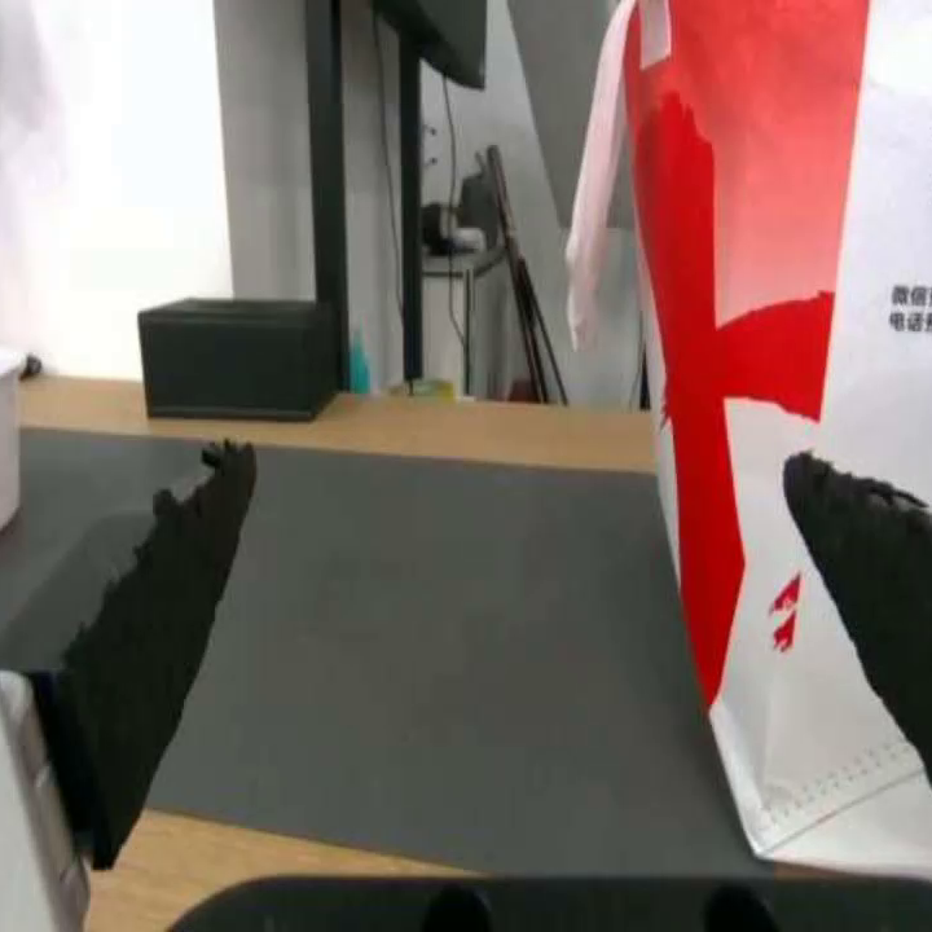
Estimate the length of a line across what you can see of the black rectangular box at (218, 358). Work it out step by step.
Physical size: about 22.7 cm
Opposite edges: (143, 357), (337, 361)
Size in pixels = sqrt((337 - 143)^2 + (361 - 357)^2) = 194 px
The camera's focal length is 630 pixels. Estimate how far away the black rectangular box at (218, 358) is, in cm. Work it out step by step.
Distance from the camera = focal length * physical size / size in pixels = 630 * 22.7 / 194 = 73.7 cm
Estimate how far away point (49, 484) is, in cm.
56.9
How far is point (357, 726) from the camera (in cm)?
32.5
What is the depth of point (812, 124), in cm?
19.9
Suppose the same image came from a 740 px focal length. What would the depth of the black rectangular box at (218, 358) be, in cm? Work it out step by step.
Distance from the camera = focal length * physical size / size in pixels = 740 * 22.7 / 194 = 86.6 cm
